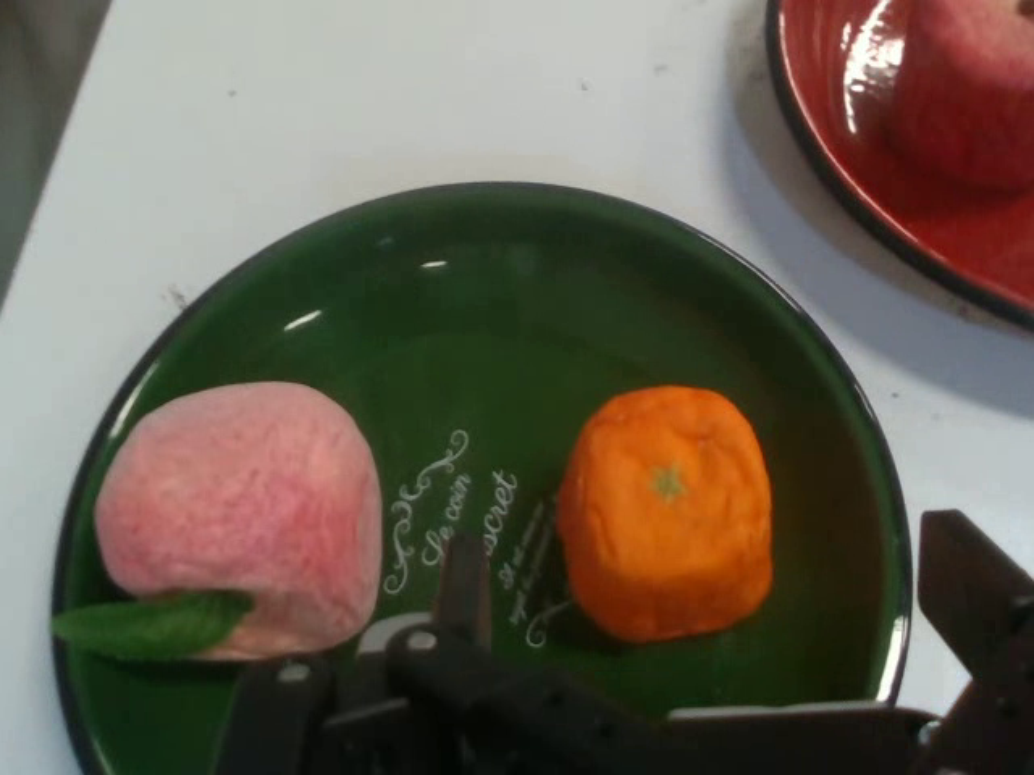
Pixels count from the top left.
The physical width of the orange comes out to 57 mm.
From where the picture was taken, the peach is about 232 mm away.
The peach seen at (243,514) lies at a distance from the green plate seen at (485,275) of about 118 mm.
